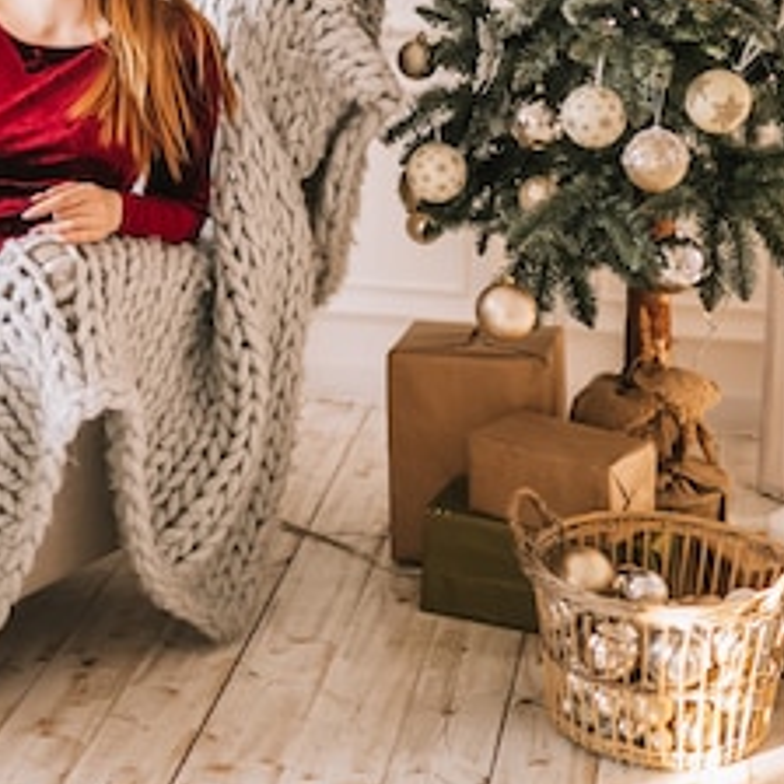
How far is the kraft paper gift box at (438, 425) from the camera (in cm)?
325.0
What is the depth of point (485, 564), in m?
3.11
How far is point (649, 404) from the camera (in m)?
3.26
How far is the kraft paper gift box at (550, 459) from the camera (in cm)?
304.3
